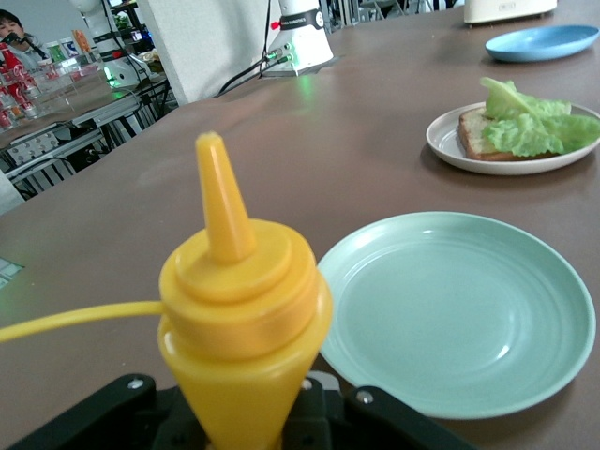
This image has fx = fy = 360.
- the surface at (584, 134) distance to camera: 0.388 m.
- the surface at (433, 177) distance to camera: 0.453 m.
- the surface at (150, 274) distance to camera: 0.416 m.
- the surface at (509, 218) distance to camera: 0.360 m.
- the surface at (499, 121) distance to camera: 0.462 m.
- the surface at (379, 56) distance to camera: 1.027 m.
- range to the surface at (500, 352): 0.243 m.
